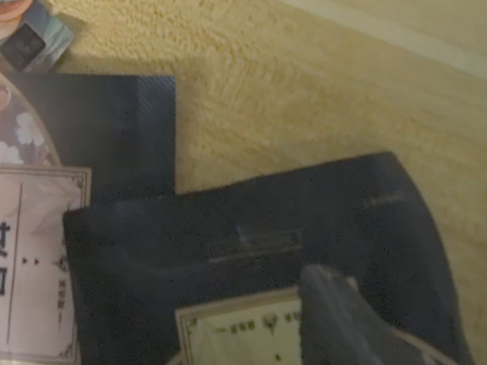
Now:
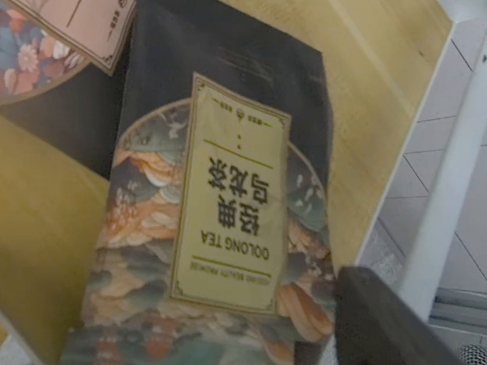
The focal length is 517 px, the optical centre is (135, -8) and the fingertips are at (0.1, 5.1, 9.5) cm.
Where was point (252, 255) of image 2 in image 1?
out of view
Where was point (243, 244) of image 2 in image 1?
out of view
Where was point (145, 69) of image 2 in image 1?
[108, 343]
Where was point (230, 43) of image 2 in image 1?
[218, 231]
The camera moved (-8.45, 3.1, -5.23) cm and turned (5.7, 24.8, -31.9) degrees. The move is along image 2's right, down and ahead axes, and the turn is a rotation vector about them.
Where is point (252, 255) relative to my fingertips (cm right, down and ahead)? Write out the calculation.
Match in image 1: out of view, so can't triangulate
Depth ~ 12.0 cm
Right of the camera ~ 2.7 cm
Down from the camera ~ 5.7 cm
From the fingertips = (right, down, depth) - fingertips = (2.7, 5.7, 12.0) - (0.1, 5.1, 9.5) = (2.6, 0.6, 2.5) cm
Between the fingers? no
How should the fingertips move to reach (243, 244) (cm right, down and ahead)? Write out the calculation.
Match in image 1: out of view, so can't triangulate
Depth ~ 12.0 cm
Right of the camera ~ 2.5 cm
Down from the camera ~ 5.4 cm
From the fingertips = (right, down, depth) - fingertips = (2.5, 5.4, 12.0) - (0.1, 5.1, 9.5) = (2.4, 0.3, 2.5) cm
Between the fingers? no
